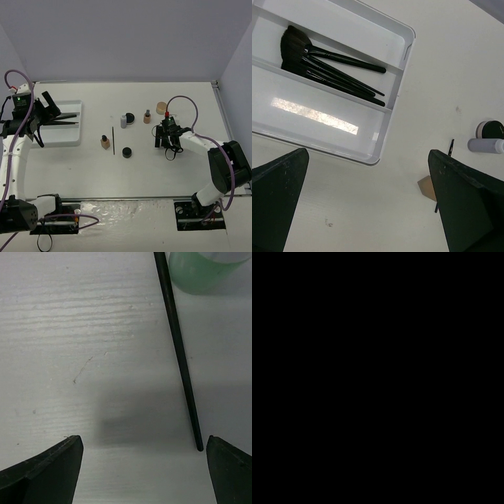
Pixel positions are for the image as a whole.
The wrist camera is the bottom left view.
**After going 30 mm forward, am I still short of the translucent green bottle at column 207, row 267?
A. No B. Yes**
A

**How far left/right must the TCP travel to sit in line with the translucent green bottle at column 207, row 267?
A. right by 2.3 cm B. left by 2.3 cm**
A

